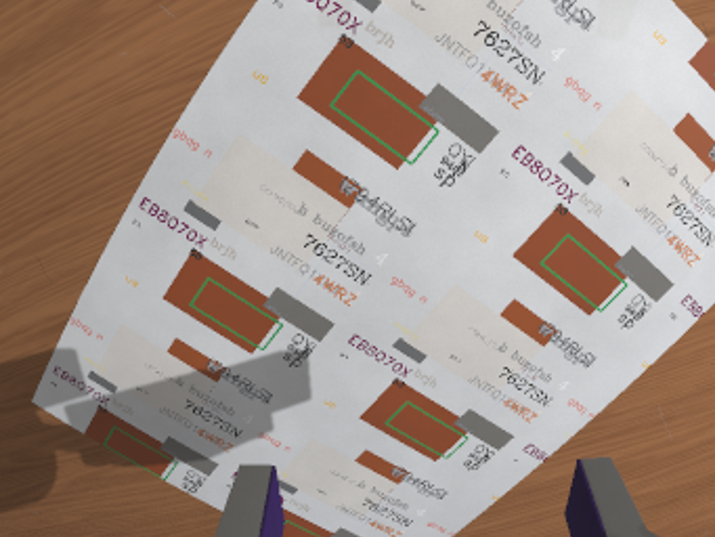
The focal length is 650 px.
The spot at pixel (x=156, y=9) appears at a camera distance of 20.1 cm.
In the comparison between the spot at pixel (x=525, y=416) and the spot at pixel (x=97, y=118), the closer to the camera is the spot at pixel (x=97, y=118).
From where the picture was taken, the spot at pixel (x=49, y=95) is about 21.5 cm away.
